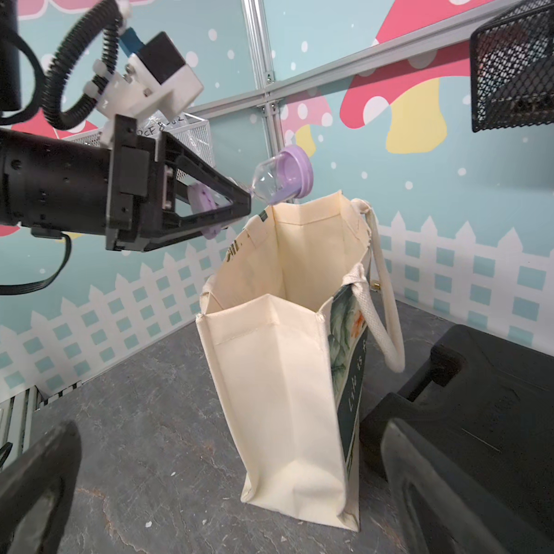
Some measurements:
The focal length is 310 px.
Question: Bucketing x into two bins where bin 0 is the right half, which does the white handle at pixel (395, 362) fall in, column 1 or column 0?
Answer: Column 0

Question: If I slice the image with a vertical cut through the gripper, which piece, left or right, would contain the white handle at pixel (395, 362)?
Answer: Right

